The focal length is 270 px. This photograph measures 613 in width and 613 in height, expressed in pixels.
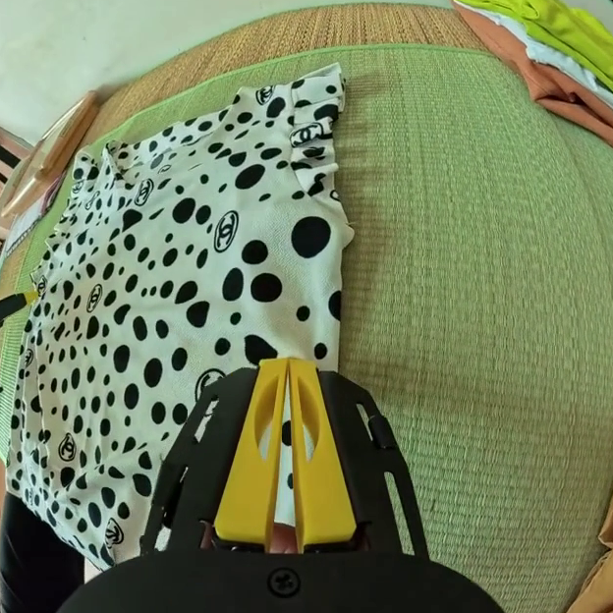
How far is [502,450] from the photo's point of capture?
0.115 meters

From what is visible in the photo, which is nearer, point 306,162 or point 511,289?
point 511,289

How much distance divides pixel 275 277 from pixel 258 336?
3.9 cm

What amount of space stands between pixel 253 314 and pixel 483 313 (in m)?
0.140

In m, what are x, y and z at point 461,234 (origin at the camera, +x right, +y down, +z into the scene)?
(0.100, -0.051, 0.165)

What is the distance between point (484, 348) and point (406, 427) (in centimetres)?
6.4

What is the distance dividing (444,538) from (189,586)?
0.147m

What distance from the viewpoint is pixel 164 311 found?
0.666 ft

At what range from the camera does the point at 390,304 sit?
0.530 ft

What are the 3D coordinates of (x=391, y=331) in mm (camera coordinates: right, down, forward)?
(49, 13, 156)

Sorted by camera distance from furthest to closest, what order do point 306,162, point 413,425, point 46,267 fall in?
point 46,267
point 306,162
point 413,425

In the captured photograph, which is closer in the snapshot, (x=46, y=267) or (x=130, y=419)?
(x=130, y=419)

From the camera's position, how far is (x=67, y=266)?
290 millimetres

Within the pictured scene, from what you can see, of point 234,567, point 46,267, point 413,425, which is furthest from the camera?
point 46,267

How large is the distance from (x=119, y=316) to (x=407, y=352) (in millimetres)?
243

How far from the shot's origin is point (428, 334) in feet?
0.490

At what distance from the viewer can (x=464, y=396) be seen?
0.132 metres

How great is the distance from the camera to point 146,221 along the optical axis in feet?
0.802

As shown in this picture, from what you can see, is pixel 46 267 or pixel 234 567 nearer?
pixel 234 567

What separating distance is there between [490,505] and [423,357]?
0.095m

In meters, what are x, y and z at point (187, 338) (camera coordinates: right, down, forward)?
(-0.087, 0.021, 0.187)

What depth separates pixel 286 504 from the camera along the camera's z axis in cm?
12.9

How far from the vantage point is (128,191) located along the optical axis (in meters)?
0.267
